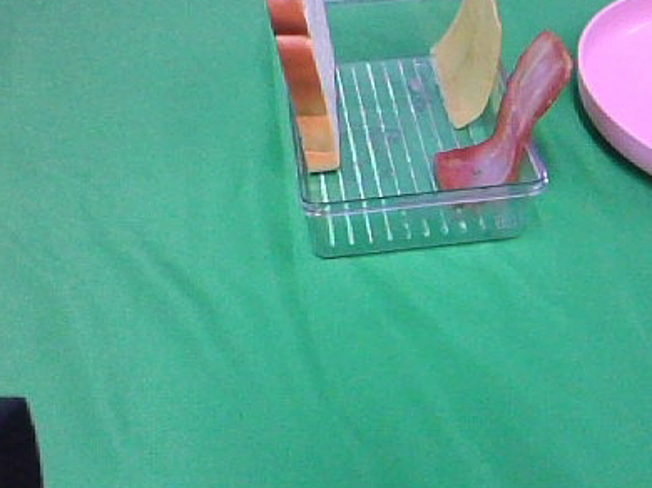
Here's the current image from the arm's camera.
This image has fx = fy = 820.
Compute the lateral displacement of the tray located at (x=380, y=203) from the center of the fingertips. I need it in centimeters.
Right: 1.1 centimeters
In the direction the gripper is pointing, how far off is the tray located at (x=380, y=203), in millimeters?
Approx. 314 millimeters
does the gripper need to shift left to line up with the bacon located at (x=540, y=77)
Nope
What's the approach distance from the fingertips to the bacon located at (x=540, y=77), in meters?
Approx. 0.347 meters
